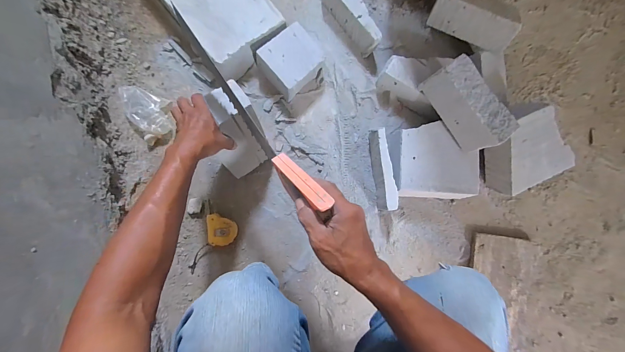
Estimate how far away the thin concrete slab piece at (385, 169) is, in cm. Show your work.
Opposite edges: (377, 129), (389, 210)
Physical size ≈ 20.4 cm
Apparent size = √((389 - 377)² + (210 - 129)²) = 82 px
Focal length ≈ 270 px
Distance = focal length × physical size / apparent size = 270 × 20.4 / 82 = 67.2 cm
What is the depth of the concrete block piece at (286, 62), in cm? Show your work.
Opposite edges: (269, 81), (315, 41)
Physical size ≈ 15.2 cm
Apparent size = √((315 - 269)² + (81 - 41)²) = 61 px
Distance = focal length × physical size / apparent size = 270 × 15.2 / 61 = 67.3 cm
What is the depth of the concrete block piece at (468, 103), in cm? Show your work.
Opposite edges: (440, 68), (497, 145)
Physical size ≈ 22.1 cm
Apparent size = √((497 - 440)² + (145 - 68)²) = 96 px
Distance = focal length × physical size / apparent size = 270 × 22.1 / 96 = 62.2 cm
